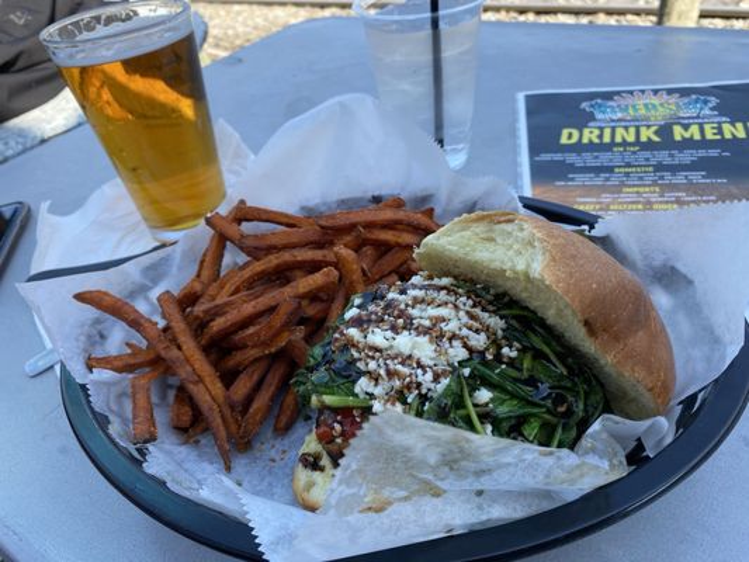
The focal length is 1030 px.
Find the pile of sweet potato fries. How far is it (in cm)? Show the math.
Pixel: (257, 316)
Opposite edges: (134, 406), (432, 210)
Size in the image = √((432 - 134)² + (406 - 210)²) = 357 px
Physical size ≈ 14.2 cm
Distance from the camera = focal length × physical size / size in the image = 1030 × 14.2 / 357 = 41.0 cm
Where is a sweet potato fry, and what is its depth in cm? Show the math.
Pixel: (167, 357)
Opposite edges: (104, 291), (231, 467)
Size in the image = √((231 - 104)² + (467 - 291)²) = 217 px
Physical size ≈ 8.3 cm
Distance from the camera = focal length × physical size / size in the image = 1030 × 8.3 / 217 = 39.4 cm
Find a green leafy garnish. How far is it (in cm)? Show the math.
Pixel: (510, 382)
Opposite edges: (297, 374), (600, 388)
Size in the image = √((600 - 297)² + (388 - 374)²) = 303 px
Physical size ≈ 10.6 cm
Distance from the camera = focal length × physical size / size in the image = 1030 × 10.6 / 303 = 36.0 cm
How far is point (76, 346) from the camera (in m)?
0.41
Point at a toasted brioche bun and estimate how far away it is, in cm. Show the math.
Pixel: (561, 304)
Opposite edges: (308, 436), (648, 298)
Size in the image = √((648 - 308)² + (436 - 298)²) = 367 px
Physical size ≈ 12.8 cm
Distance from the camera = focal length × physical size / size in the image = 1030 × 12.8 / 367 = 35.9 cm
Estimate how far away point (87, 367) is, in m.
0.40
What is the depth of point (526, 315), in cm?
37.3
